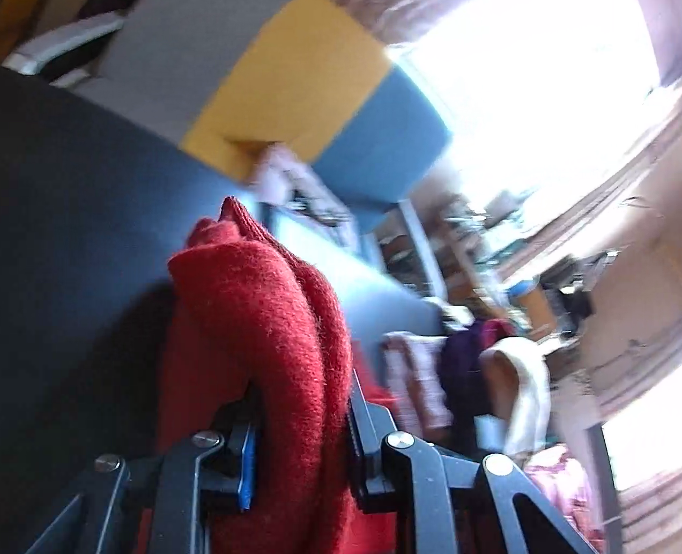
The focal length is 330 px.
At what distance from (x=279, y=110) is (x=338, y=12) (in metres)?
0.356

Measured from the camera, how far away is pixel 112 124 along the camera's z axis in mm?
357

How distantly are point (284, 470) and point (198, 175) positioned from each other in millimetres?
455

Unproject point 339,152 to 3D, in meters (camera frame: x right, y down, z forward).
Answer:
(0.002, -0.405, 1.041)

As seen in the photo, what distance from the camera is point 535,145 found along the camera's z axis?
56.89 inches

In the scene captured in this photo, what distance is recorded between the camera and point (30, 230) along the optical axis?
0.215 m

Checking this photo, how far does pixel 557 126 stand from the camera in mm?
1365

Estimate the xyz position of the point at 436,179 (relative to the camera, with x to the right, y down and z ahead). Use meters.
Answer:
(0.467, -0.464, 1.521)

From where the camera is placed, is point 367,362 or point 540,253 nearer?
point 367,362

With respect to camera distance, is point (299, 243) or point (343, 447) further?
point (299, 243)

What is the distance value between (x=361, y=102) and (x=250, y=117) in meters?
0.343

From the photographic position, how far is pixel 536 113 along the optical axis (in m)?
1.312

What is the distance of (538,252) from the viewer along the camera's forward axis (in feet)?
5.091

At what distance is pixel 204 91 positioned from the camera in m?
0.790

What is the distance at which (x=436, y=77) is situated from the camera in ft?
3.725

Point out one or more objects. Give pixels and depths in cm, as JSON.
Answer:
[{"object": "red sweater", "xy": [271, 332], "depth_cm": 10.1}]

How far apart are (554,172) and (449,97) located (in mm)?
859

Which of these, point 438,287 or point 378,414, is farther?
point 438,287
